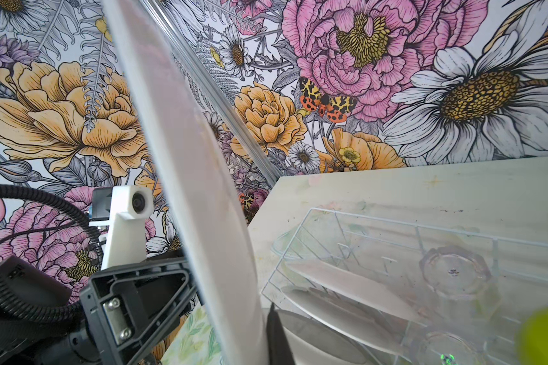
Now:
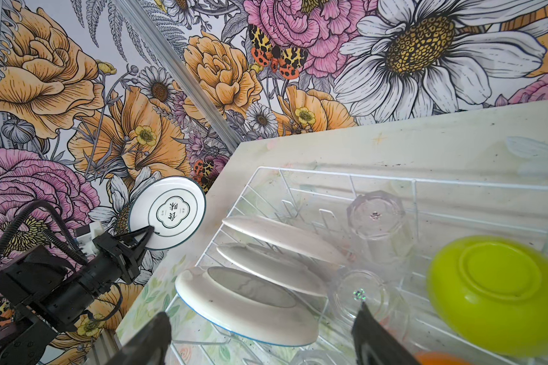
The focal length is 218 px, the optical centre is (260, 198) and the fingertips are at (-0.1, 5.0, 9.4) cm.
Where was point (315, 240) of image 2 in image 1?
[380, 290]
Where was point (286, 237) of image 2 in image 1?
[349, 286]
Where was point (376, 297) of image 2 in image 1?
out of view
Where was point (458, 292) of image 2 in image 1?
out of view
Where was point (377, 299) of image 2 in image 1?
out of view
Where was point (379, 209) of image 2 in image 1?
[457, 266]
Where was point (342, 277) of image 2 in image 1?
[425, 338]
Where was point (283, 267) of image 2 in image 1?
[352, 318]
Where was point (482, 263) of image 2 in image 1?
out of view
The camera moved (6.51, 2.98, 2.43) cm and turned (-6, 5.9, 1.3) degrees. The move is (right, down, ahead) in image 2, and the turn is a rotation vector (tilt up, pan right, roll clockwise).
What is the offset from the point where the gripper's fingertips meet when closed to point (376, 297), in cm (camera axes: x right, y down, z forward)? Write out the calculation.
In image 1: out of view, so can't triangulate
Depth by eye ≈ 21.6 cm
Right of the camera ≈ 11.5 cm
Down from the camera ≈ 9.2 cm
Offset = (right, down, depth) - fingertips = (11.5, 9.2, 21.6) - (-0.1, 5.0, 9.4) = (11.6, 4.2, 12.2) cm
Between the fingers? no
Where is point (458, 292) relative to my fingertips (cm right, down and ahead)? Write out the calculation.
In image 1: out of view, so can't triangulate
Depth by eye ≈ 21.1 cm
Right of the camera ≈ 19.3 cm
Down from the camera ≈ 8.4 cm
Offset = (right, down, depth) - fingertips = (19.3, 8.4, 21.1) - (-0.1, 5.0, 9.4) = (19.4, 3.4, 11.7) cm
Between the fingers? no
